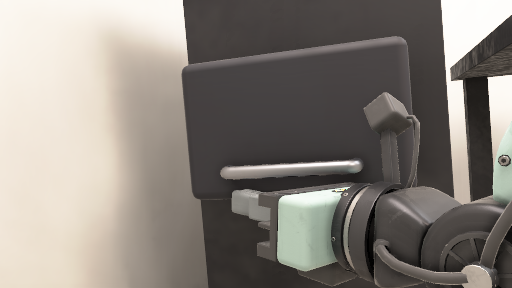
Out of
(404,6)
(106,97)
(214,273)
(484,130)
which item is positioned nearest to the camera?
(404,6)

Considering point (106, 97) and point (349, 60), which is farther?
point (106, 97)

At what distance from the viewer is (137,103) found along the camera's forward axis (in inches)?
29.39

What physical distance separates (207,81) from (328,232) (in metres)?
0.205

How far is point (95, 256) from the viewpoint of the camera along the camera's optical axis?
24.37 inches

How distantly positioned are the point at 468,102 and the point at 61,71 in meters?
1.375

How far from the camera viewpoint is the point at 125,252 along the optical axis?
2.250ft

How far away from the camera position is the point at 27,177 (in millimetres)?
515

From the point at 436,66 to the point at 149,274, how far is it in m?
0.556

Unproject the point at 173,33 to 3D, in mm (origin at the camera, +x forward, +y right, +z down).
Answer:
(888, -167, -224)

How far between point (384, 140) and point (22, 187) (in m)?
0.414

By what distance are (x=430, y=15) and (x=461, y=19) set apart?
1687 millimetres

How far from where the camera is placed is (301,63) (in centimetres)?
40.4

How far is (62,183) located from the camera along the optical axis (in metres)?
0.568

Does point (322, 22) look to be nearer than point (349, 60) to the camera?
No

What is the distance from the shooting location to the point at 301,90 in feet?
1.329

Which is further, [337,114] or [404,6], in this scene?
[404,6]

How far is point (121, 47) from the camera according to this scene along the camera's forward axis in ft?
2.340

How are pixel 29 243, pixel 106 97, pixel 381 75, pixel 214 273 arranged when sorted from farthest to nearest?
1. pixel 106 97
2. pixel 214 273
3. pixel 29 243
4. pixel 381 75

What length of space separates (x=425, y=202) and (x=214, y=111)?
0.227 meters

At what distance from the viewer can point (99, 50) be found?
65.9 cm

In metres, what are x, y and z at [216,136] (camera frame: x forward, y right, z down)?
(0.434, -0.039, -0.007)

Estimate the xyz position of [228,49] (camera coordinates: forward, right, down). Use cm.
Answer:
(53.9, -3.4, -11.6)
